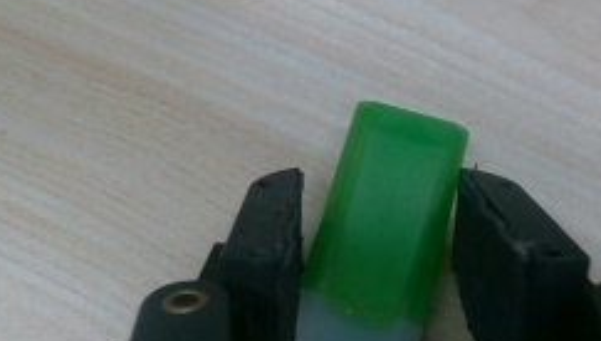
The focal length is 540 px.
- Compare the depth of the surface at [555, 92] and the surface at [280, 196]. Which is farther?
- I think the surface at [555, 92].
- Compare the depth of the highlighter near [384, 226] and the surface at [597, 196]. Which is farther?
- I think the surface at [597, 196].
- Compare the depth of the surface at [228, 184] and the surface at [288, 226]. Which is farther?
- I think the surface at [228, 184].
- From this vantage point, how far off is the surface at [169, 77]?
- Estimated at 12.7 cm.
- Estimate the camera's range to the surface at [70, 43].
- The surface at [70, 43] sits about 13.2 cm away.
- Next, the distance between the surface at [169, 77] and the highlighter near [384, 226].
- approx 6.6 cm
